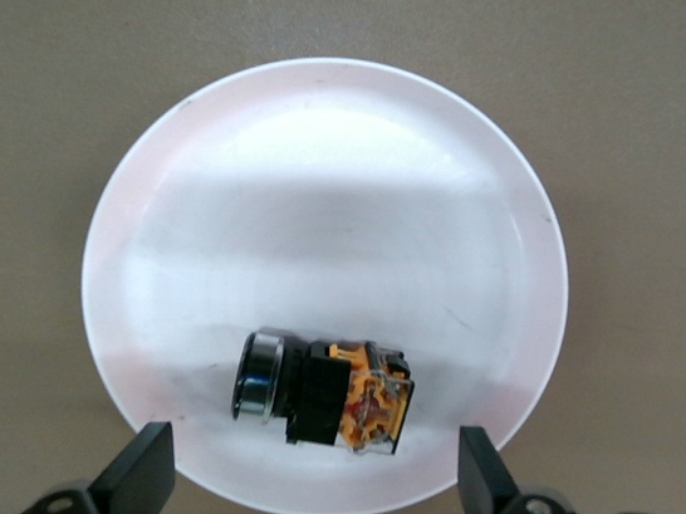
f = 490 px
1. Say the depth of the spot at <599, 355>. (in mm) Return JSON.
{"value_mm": 210}
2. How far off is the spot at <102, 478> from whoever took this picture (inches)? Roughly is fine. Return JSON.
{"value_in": 5}
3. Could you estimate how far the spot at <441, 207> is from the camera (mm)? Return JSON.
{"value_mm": 193}
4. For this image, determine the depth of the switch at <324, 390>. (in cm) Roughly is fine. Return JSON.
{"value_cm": 18}
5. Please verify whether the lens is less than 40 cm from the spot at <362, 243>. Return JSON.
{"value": true}
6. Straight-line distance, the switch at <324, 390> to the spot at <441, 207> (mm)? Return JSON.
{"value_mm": 84}
